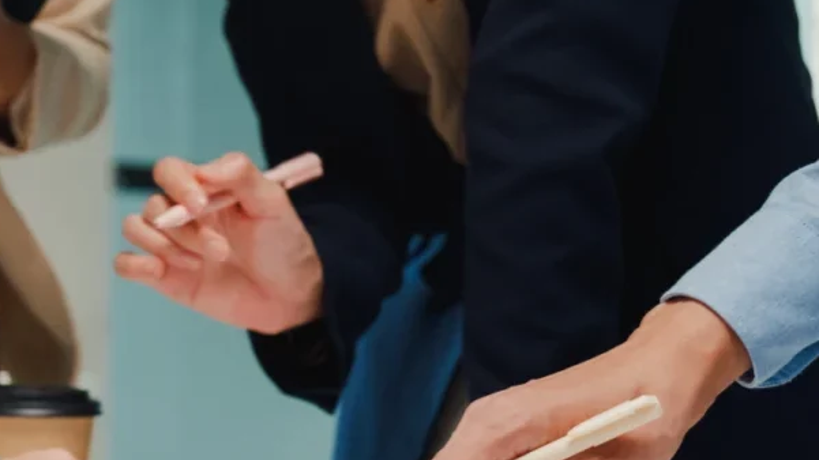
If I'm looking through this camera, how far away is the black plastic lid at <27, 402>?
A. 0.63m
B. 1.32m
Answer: B
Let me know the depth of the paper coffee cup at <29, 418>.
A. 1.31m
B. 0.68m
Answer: A
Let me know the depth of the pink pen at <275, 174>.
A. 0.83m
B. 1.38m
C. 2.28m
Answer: B
